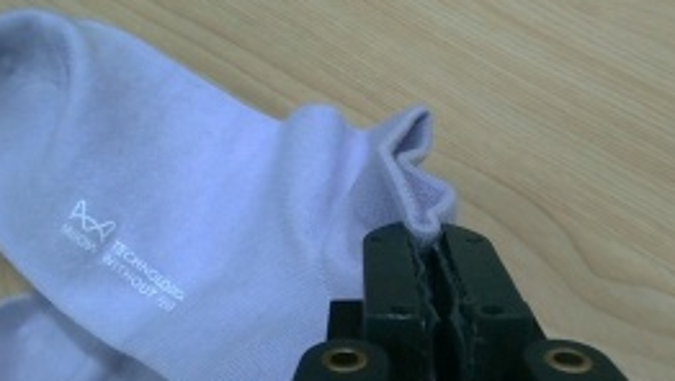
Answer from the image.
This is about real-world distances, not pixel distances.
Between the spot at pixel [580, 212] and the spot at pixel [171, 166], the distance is 13.6 cm.
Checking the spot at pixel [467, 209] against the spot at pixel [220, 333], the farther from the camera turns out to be the spot at pixel [467, 209].
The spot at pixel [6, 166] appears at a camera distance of 17.7 cm.
